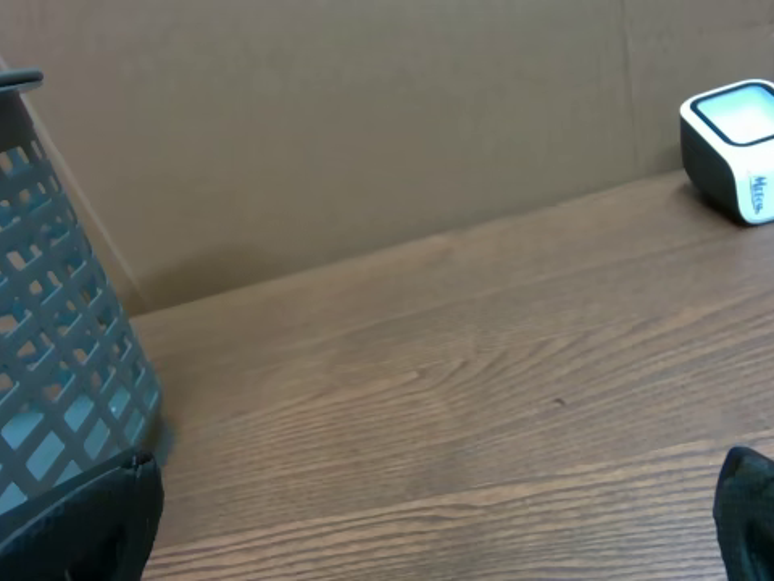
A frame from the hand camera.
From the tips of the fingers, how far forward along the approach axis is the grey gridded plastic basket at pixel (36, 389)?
About 15.7 centimeters along the axis.
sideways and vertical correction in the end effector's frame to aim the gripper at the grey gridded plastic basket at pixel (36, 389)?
Shift 21.1 centimeters to the left and 9.8 centimeters down.
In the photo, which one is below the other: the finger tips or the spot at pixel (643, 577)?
The spot at pixel (643, 577) appears below the finger tips in the photo.
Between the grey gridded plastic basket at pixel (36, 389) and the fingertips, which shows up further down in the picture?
The fingertips are further down in the picture.
